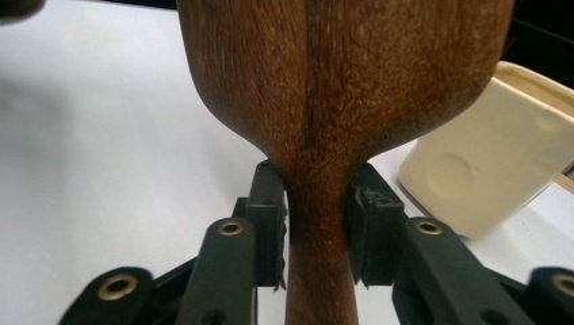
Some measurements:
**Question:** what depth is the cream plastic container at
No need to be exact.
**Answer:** Its depth is about 191 mm.

